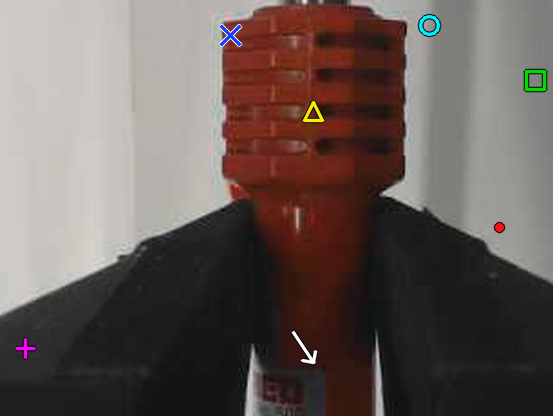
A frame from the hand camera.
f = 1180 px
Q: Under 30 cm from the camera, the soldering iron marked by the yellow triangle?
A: Yes.
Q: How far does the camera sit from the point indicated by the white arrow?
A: 15.0 cm.
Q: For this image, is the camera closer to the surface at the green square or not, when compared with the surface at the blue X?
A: No.
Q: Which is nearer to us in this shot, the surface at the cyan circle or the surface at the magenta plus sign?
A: The surface at the magenta plus sign.
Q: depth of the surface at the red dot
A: 24.3 cm.
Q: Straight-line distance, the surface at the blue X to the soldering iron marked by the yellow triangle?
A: 1.7 cm.
